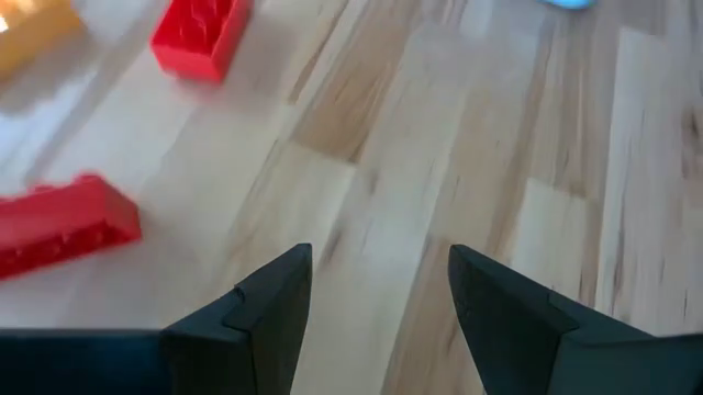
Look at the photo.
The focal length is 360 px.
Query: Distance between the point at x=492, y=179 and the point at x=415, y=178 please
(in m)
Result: Looks like 0.042 metres.
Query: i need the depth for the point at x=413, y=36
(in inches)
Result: The depth is 8.5 inches.
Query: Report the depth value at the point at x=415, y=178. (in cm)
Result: Somewhere near 18.3 centimetres.
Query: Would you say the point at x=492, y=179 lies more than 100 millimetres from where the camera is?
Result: yes
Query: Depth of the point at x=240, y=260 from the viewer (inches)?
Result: Somewhere near 6.3 inches.
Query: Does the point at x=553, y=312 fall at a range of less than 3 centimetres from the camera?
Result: no
